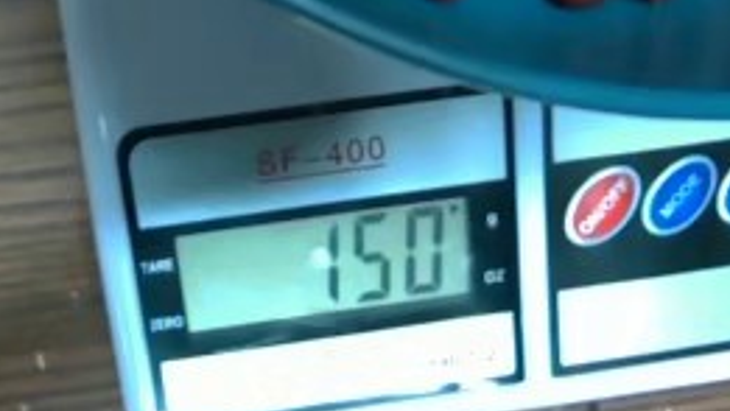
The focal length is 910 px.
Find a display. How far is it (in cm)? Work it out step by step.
Location: (378, 258)
Edges: (182, 283), (468, 246)
Size in the image = √((468 - 182)² + (283 - 246)²) = 288 px
Physical size ≈ 5.1 cm
Depth = focal length × physical size / size in the image = 910 × 5.1 / 288 = 16.1 cm
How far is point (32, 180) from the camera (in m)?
0.173
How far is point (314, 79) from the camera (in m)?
0.154
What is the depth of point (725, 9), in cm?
11.8
